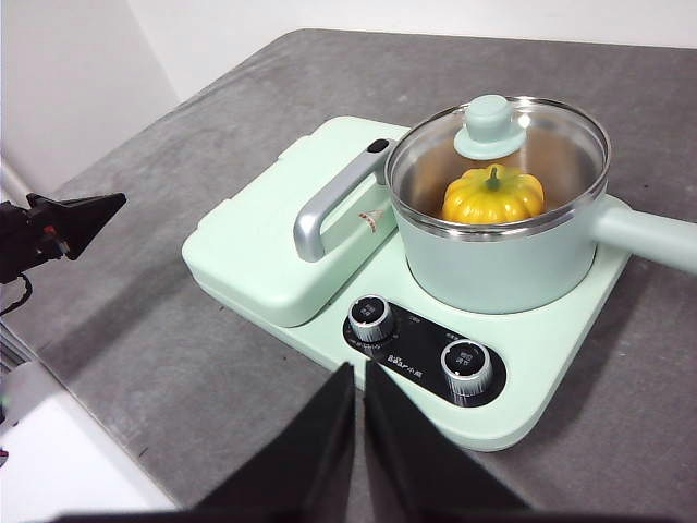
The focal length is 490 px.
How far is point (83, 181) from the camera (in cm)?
81.9
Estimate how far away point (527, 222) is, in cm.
31.2
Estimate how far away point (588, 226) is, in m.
0.330
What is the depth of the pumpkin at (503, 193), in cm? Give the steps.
Real size ≈ 7.7 cm
Endpoints: (444, 193), (543, 193)
Apparent size = 543 - 444 = 99 px
Distance from the camera = focal length * real size / apparent size = 490 * 7.7 / 99 = 38.1 cm
